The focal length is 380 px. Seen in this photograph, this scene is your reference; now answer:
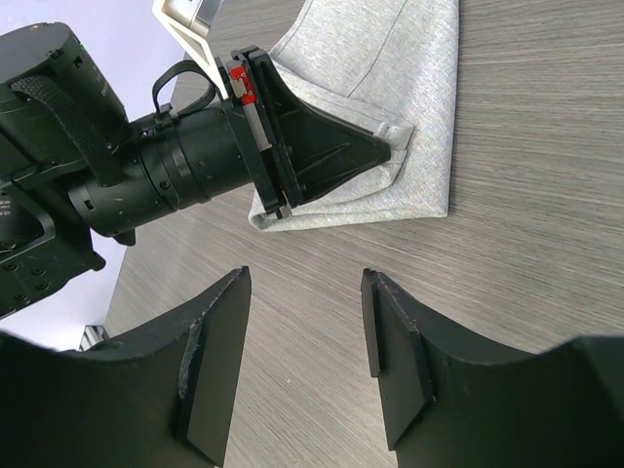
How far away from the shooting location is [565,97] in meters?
0.247

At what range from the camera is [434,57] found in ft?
0.997

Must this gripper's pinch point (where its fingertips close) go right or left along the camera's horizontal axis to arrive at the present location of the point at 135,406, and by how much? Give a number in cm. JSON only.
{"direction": "left", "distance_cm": 2.4}

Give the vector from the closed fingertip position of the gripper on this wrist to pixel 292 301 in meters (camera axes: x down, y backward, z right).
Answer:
(0.051, -0.235, -0.018)

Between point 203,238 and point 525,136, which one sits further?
point 203,238

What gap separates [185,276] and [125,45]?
1.391 feet

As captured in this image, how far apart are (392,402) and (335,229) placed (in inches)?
10.45

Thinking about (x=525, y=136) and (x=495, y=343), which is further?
(x=525, y=136)

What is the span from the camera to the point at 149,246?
0.629 meters

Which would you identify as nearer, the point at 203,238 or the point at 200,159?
the point at 200,159

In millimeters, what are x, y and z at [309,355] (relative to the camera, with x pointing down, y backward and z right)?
(114, -358, -4)

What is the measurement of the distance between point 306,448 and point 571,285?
10.09 inches

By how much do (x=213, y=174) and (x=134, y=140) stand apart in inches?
1.91

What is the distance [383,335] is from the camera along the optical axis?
0.114 metres

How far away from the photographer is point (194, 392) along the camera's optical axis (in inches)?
3.30

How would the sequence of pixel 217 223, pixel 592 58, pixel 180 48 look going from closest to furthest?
pixel 592 58 < pixel 217 223 < pixel 180 48

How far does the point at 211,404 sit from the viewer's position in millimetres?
96

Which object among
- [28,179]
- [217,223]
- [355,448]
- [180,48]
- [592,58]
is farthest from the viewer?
[180,48]

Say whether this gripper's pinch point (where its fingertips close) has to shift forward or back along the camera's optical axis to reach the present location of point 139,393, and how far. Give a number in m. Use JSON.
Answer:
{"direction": "back", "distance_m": 0.091}

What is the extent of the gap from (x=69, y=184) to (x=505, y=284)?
0.914 ft

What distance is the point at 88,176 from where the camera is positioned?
0.719 ft

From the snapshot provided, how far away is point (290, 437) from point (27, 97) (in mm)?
332

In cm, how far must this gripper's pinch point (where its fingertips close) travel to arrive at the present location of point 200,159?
11.9

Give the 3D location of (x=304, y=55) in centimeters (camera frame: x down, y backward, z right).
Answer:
(-20.4, -43.5, -1.0)

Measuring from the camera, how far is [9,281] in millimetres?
216

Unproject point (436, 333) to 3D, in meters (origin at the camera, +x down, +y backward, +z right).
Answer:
(0.022, -0.083, 0.027)

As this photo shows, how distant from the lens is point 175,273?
21.87 inches
